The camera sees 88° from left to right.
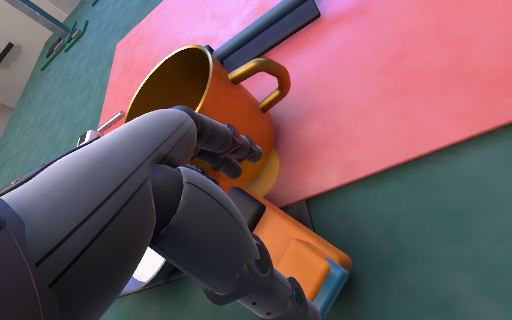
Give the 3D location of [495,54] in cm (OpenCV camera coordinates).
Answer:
(20.3, -9.0, 22.4)

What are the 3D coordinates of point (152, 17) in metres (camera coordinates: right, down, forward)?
(-0.295, -0.406, 0.751)

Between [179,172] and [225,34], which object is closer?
[179,172]

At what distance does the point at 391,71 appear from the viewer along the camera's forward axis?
0.272 metres

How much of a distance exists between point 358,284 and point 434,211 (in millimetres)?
85

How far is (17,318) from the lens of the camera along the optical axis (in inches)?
1.68

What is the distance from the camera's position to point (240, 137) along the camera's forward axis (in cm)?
18.2

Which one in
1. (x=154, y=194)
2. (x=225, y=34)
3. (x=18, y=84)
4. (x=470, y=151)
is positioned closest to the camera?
(x=154, y=194)

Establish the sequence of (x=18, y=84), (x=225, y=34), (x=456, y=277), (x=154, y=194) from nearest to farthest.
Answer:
(x=154, y=194)
(x=456, y=277)
(x=225, y=34)
(x=18, y=84)

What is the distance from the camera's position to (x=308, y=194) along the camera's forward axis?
10.66 inches

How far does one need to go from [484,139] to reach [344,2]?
24.4 cm

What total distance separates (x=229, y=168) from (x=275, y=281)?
114 millimetres

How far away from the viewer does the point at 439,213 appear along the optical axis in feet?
0.683

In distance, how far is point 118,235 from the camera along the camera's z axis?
0.205 ft

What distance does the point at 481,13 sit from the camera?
24.3cm

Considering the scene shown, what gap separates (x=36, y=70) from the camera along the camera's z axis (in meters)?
1.567

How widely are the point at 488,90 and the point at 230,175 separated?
0.223 m

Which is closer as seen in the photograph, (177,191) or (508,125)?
(177,191)

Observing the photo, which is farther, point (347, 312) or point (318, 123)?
point (318, 123)

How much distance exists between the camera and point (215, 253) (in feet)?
0.293

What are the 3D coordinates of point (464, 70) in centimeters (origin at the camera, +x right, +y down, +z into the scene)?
(18.4, -7.9, 23.3)

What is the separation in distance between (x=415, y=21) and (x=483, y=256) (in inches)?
9.20

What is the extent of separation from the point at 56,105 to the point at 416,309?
122.6cm
